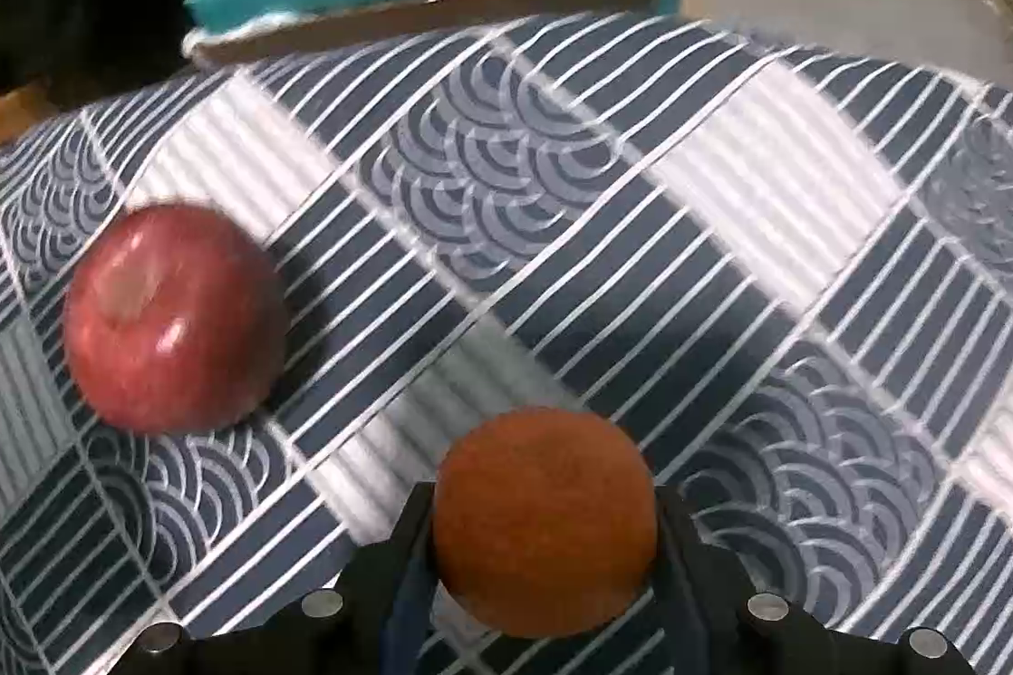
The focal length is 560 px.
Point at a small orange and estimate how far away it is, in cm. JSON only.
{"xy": [545, 516], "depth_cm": 9.4}
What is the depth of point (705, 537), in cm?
15.0
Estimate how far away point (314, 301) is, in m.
0.175
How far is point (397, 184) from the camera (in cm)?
18.1
